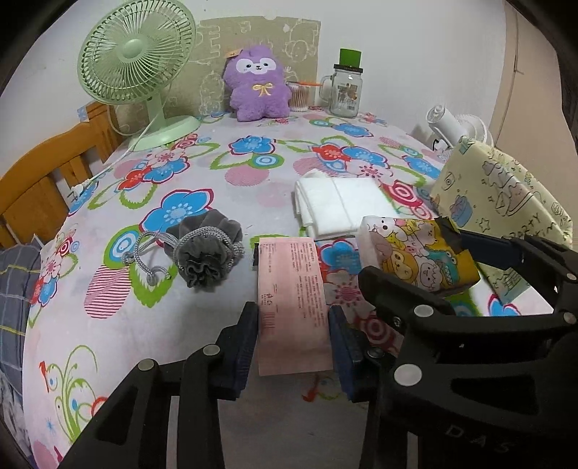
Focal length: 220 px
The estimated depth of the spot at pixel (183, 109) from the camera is 17.5 inches.
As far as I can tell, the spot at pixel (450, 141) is 22.4 inches from the camera.
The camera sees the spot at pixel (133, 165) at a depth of 11.4 inches.
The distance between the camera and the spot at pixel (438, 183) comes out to 8.0 inches.
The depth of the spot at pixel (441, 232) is 4.6 inches.
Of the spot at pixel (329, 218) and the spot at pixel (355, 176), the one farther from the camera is the spot at pixel (355, 176).
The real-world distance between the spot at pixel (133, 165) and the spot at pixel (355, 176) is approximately 14.1 inches.
